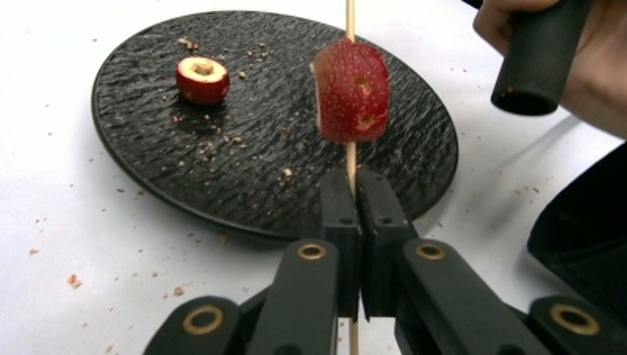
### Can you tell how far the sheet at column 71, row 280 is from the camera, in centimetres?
12.9 centimetres

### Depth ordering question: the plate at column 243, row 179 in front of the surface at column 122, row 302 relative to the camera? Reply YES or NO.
NO

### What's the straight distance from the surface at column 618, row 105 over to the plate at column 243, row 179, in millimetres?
152 millimetres

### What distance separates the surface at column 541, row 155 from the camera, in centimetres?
25.7 centimetres

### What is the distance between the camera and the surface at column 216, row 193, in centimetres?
14.8 centimetres

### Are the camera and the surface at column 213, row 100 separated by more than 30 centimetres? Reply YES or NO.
NO

